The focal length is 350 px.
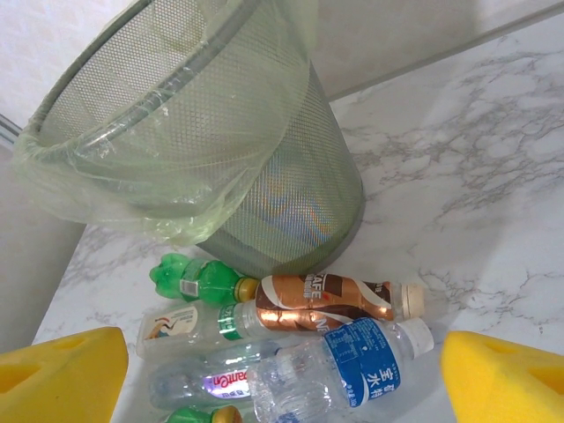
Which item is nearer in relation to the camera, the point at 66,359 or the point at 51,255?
the point at 66,359

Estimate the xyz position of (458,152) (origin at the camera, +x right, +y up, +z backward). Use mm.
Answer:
(211, 73, -410)

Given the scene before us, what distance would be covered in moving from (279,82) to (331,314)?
0.698 ft

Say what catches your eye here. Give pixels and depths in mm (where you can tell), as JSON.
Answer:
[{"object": "green bottle", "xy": [195, 278], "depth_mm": 431}, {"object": "brown coffee bottle", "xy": [326, 300], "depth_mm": 333}, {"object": "pale-green bag", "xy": [204, 142], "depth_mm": 237}, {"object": "clear blue-labelled bottle", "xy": [352, 371]}]

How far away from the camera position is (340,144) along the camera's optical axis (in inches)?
14.42

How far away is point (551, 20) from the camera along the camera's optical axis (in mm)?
450

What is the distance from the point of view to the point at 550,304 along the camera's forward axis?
0.288 m

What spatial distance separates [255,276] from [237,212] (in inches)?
5.35

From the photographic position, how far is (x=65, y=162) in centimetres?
22.2

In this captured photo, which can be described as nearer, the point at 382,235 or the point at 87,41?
the point at 382,235

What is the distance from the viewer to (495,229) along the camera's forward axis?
342mm

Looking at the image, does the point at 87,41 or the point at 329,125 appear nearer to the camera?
the point at 329,125

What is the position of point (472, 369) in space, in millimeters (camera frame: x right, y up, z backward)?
(44, -36, -79)

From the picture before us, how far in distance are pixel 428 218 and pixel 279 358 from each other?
222 mm

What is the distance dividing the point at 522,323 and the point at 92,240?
750 millimetres

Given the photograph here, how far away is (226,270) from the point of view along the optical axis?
0.434 metres

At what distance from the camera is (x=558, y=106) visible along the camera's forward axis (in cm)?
38.1

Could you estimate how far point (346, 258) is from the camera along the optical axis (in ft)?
1.342
